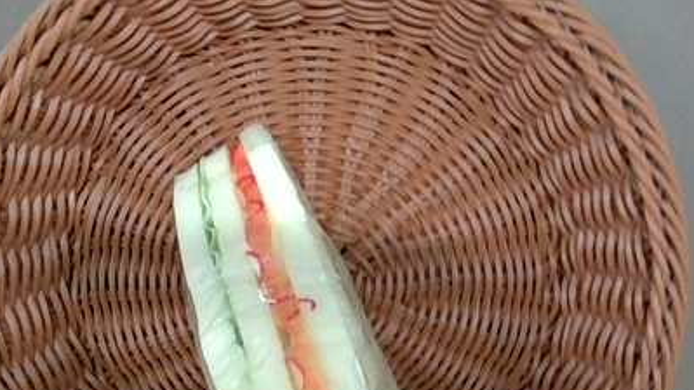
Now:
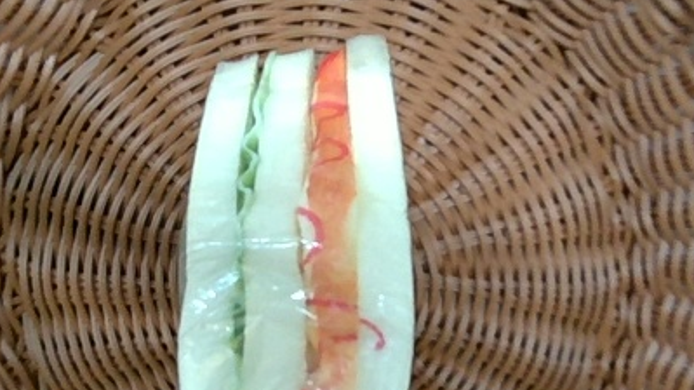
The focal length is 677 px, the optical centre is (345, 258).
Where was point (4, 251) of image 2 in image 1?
[86, 342]
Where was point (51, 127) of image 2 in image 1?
[88, 241]
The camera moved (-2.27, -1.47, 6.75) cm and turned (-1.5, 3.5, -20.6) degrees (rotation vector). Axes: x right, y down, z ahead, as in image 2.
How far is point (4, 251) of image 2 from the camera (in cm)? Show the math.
Match in image 1: (86, 342)
Lens distortion: small
Without the rotation = (86, 342) rotated by (1.5, -3.5, 20.6) degrees = (28, 220)
Shift in y = 220 − 251 = -31 px
Pixels from centre = 220 − 258 = -38 px
Depth = (focal length × move down − pixels from centre × move ahead) ÷ shift = (677 × (-1.47) − (-38) × 6.75) ÷ (-31) = (-995.19 − (-256.5)) ÷ (-31) = -738.69 ÷ (-31) = 23.8 cm
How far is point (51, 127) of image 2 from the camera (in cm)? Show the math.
Match in image 1: (88, 241)
Lens distortion: small
Without the rotation = (88, 241) rotated by (1.5, -3.5, 20.6) degrees = (66, 124)
Shift in x = 66 − 51 = 15 px
Pixels from centre = 66 − 345 = -279 px
Depth = (focal length × move right − pixels from centre × move ahead) ÷ shift = (677 × (-2.27) − (-279) × 6.75) ÷ 15 = (-1536.79 − (-1883.25)) ÷ 15 = 346.46 ÷ 15 = 23.1 cm
